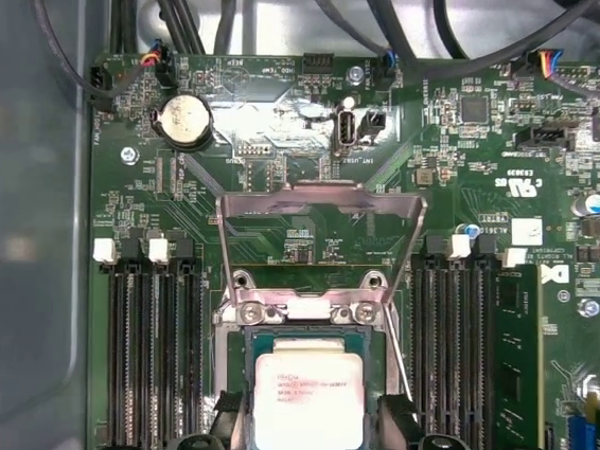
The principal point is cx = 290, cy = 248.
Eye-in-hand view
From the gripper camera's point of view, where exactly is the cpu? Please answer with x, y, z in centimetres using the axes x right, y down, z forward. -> (0.7, 6.4, 16.8)
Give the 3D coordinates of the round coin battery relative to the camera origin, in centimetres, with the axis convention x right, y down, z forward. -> (-4.4, -5.2, 17.2)
